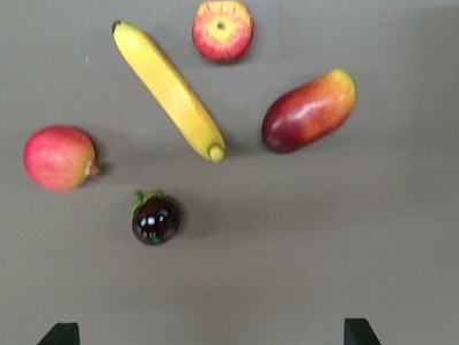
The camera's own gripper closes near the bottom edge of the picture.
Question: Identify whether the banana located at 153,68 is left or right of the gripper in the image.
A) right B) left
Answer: B)

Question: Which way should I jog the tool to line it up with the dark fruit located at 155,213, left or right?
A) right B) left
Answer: B)

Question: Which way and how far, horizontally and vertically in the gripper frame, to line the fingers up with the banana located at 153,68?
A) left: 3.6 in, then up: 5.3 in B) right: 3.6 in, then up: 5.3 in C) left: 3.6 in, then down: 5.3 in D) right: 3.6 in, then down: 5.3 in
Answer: A)

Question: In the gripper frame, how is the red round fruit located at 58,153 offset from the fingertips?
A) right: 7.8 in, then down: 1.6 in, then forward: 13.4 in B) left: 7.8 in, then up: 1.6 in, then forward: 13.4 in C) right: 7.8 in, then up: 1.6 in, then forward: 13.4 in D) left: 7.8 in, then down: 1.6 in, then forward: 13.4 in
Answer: B)

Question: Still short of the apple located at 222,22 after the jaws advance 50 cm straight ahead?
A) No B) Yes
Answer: A)

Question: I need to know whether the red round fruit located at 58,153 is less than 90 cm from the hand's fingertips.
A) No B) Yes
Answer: B)

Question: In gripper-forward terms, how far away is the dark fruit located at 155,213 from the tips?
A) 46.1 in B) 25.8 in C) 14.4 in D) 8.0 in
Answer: C)

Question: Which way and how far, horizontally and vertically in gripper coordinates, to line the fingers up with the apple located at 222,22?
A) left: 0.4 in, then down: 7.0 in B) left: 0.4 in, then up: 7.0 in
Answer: B)

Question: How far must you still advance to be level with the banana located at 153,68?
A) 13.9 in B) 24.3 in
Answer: A)

